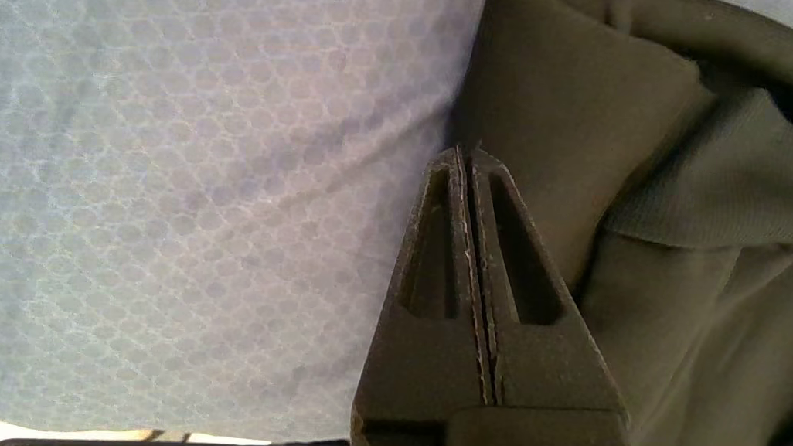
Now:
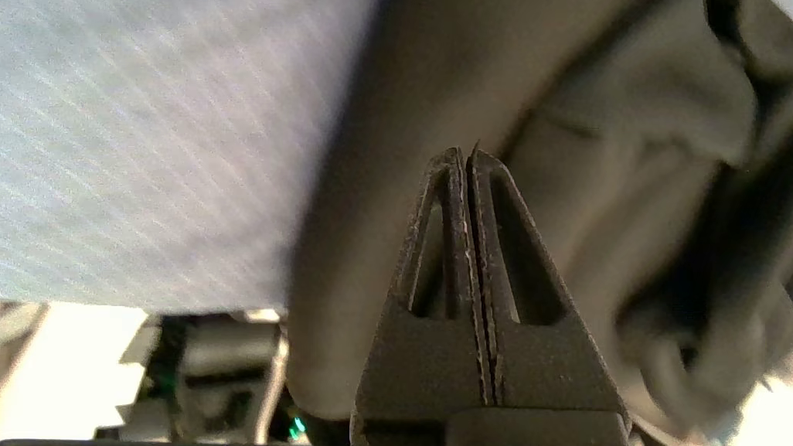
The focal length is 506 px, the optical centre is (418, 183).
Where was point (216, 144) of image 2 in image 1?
[312, 282]
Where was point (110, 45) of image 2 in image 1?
[226, 208]
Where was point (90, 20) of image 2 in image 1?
[211, 191]
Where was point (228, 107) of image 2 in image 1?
[320, 249]
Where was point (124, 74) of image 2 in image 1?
[236, 230]
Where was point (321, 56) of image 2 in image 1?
[398, 197]
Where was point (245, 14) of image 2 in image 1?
[330, 171]
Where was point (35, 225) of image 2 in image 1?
[168, 360]
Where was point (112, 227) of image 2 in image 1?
[227, 360]
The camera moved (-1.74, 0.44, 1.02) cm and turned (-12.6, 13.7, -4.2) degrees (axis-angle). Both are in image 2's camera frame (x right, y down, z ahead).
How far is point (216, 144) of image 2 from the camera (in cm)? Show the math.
In image 1: (312, 282)
Lens distortion: small
With the camera's turn undone = (312, 282) rotated by (12.6, -13.7, 4.2) degrees = (176, 159)
Disparity in x = 176 − 216 = -40 px
Pixels from centre = 176 − 418 = -242 px
Depth = (focal length × move right − pixels from centre × move ahead) ÷ disparity = (506 × (-1.74) − (-242) × 1.02) ÷ (-40) = (-880.44 − (-246.84)) ÷ (-40) = -633.6 ÷ (-40) = 15.8 cm
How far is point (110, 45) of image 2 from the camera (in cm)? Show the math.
In image 1: (226, 208)
Lens distortion: small
With the camera's turn undone = (226, 208) rotated by (12.6, -13.7, 4.2) degrees = (68, 70)
Disparity in x = 68 − 110 = -42 px
Pixels from centre = 68 − 418 = -350 px
Depth = (focal length × move right − pixels from centre × move ahead) ÷ disparity = (506 × (-1.74) − (-350) × 1.02) ÷ (-42) = (-880.44 − (-357)) ÷ (-42) = -523.44 ÷ (-42) = 12.5 cm
